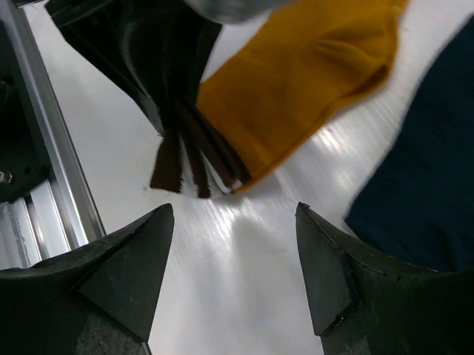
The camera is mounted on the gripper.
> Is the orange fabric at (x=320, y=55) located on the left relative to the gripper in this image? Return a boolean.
false
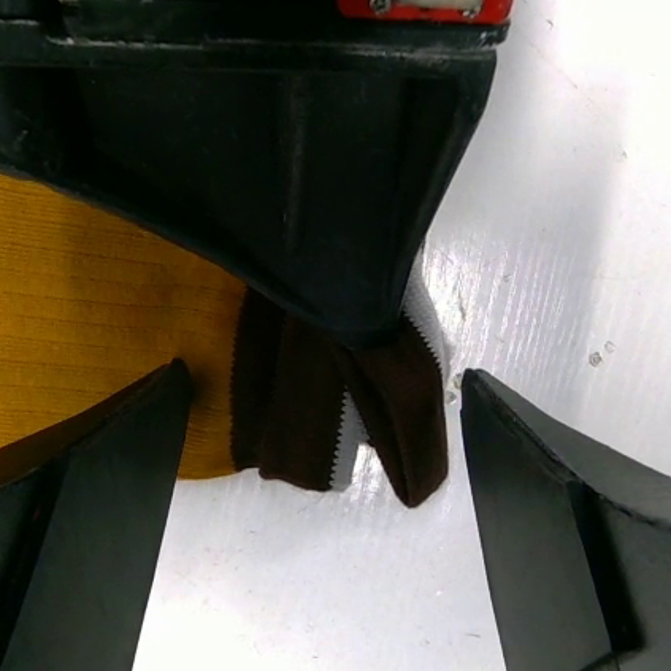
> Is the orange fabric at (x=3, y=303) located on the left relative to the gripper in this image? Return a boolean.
true
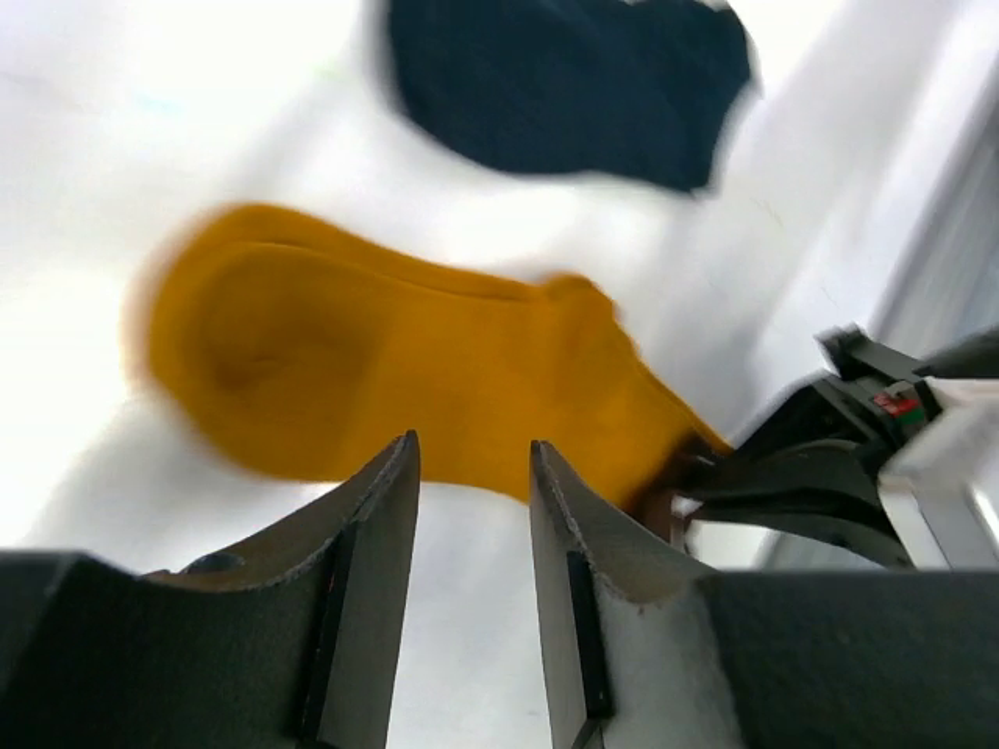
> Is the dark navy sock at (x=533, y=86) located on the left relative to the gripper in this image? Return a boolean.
false
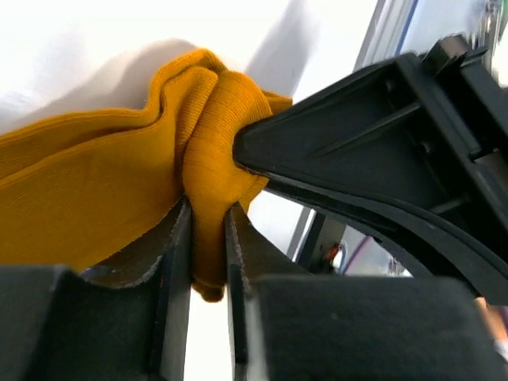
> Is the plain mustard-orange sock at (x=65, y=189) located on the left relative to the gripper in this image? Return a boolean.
true
